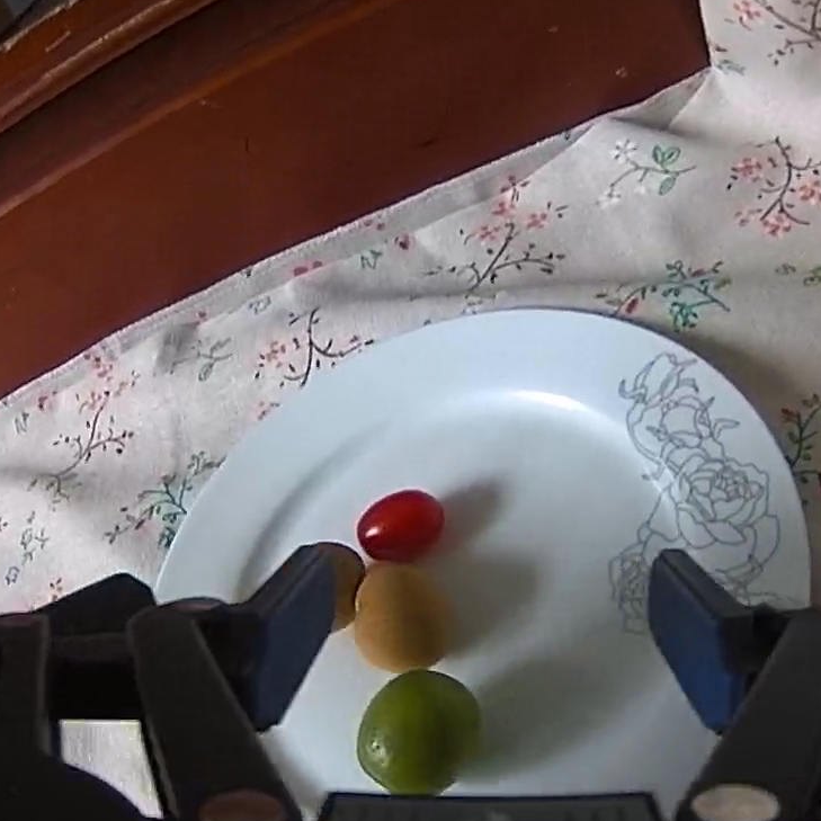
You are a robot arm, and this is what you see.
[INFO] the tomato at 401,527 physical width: 0.027m
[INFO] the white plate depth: 0.256m
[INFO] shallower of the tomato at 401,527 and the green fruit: the green fruit
